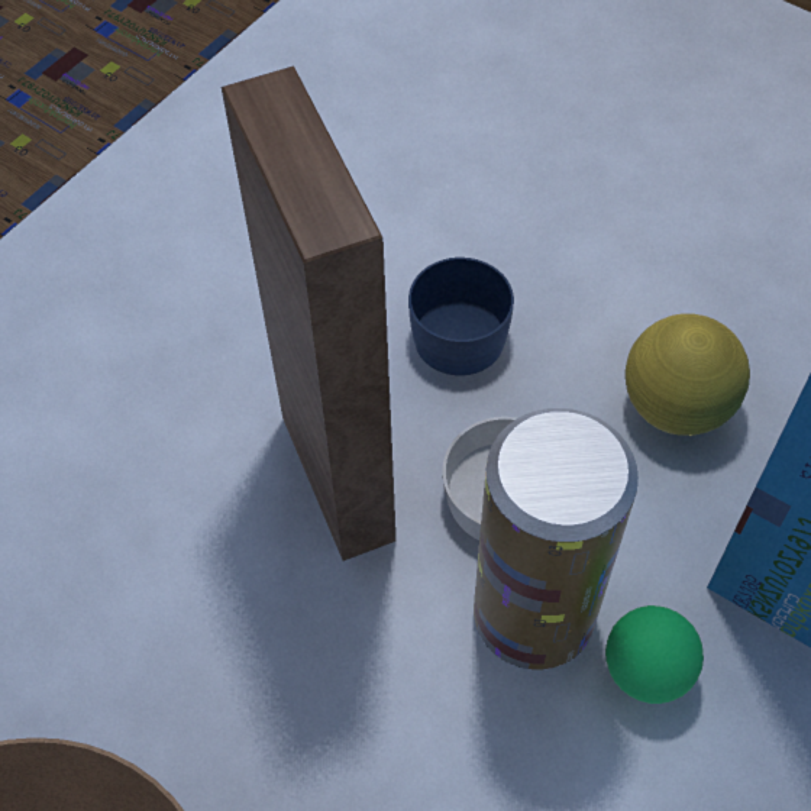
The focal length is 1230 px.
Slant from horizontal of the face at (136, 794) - 75°
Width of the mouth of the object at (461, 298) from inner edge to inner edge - 2 inches
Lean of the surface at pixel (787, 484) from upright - 0°
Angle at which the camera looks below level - 58°
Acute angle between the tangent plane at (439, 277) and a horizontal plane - 87°
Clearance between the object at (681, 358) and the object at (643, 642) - 3 inches
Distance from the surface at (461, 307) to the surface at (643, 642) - 8 inches
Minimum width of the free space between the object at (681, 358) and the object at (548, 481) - 3 inches
